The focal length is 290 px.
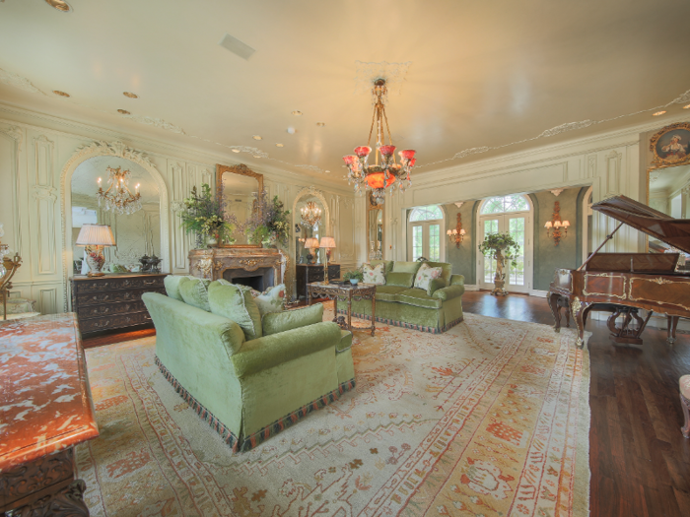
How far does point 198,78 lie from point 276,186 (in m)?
3.13

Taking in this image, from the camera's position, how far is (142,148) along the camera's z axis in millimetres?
4375

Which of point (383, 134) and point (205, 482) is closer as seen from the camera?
point (205, 482)

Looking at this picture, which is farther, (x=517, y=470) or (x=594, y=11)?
(x=594, y=11)

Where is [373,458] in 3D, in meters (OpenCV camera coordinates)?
(0.16, 1.12, 1.59)

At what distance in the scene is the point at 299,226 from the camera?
21.2 ft

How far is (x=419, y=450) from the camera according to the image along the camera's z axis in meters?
1.65

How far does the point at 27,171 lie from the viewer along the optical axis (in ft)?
11.6

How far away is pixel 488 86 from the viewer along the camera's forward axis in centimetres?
310

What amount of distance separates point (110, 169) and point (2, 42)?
189 centimetres

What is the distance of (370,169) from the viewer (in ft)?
10.0

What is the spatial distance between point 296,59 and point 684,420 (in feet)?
13.2

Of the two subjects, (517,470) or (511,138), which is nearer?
(517,470)

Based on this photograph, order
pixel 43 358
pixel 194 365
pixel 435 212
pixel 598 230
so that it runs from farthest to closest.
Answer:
pixel 435 212 → pixel 598 230 → pixel 194 365 → pixel 43 358

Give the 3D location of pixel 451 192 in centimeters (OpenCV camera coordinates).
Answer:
(229, -141, 612)

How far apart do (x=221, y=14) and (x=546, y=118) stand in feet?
13.3

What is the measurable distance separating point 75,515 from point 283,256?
16.3 ft

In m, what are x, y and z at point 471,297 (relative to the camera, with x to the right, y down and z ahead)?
(3.13, 0.97, 7.05)

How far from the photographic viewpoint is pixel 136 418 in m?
1.99

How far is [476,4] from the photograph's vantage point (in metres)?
2.04

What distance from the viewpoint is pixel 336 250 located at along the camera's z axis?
283 inches

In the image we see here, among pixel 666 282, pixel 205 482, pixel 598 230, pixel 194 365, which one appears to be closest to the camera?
pixel 205 482

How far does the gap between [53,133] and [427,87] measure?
471cm
